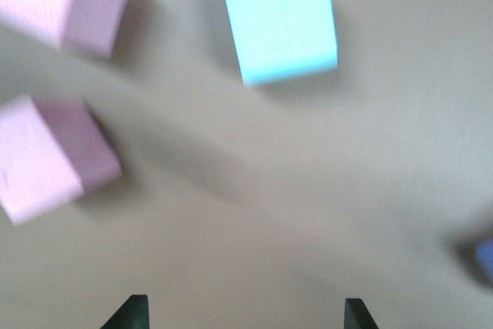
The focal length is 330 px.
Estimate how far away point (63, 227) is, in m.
0.297
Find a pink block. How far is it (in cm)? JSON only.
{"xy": [52, 155], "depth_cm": 21.8}
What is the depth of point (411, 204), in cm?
28.6
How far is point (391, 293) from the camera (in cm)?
31.1
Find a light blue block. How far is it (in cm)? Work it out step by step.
Position in the image: (281, 18)
Endpoints: (233, 32), (333, 18)
Span in the image = √((333 - 233)² + (32 - 18)²) = 101 px
Physical span ≈ 5.8 cm
Depth = focal length · physical span / span in the image = 330 · 5.8 / 101 = 19.0 cm
